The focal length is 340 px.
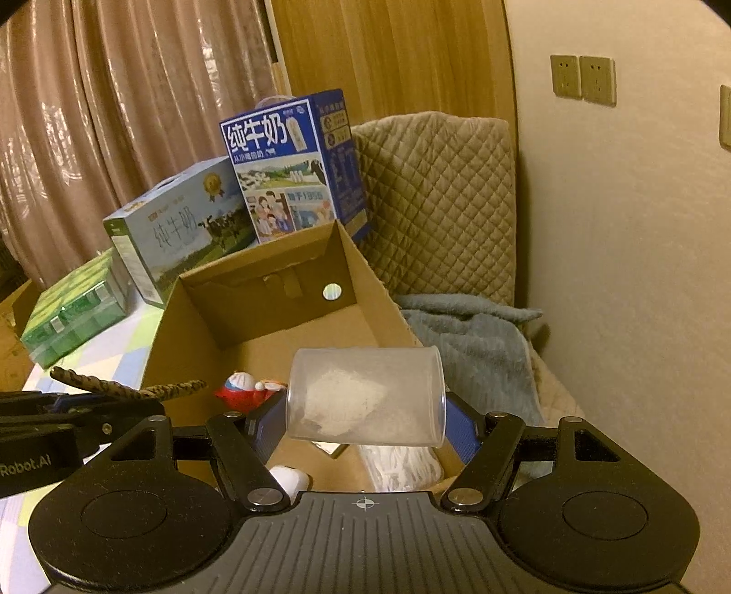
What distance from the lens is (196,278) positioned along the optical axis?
0.38 metres

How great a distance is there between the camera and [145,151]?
1152 millimetres

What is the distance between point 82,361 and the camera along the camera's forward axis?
502 millimetres

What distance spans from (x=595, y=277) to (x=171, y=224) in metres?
0.84

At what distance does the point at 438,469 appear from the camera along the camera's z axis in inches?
9.68

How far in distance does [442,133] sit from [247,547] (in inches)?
28.41

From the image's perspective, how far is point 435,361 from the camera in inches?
5.55

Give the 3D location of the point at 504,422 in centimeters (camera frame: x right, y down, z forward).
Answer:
(4.1, 3.1, 9.0)

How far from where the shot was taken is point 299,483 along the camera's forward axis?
0.27 meters

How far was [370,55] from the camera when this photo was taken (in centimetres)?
53.2

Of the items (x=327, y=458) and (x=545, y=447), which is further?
(x=327, y=458)

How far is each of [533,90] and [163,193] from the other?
2.555 ft

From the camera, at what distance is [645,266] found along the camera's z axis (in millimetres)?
450

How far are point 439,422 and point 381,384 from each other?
0.03 metres

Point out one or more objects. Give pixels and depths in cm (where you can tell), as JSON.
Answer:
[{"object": "quilted cushion", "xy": [438, 201], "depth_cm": 68.3}, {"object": "clear plastic cup", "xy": [365, 395]}]

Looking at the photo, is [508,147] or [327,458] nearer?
[327,458]

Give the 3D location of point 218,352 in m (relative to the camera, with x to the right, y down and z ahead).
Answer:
(-0.198, 0.049, 0.434)

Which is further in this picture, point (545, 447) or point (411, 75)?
point (411, 75)
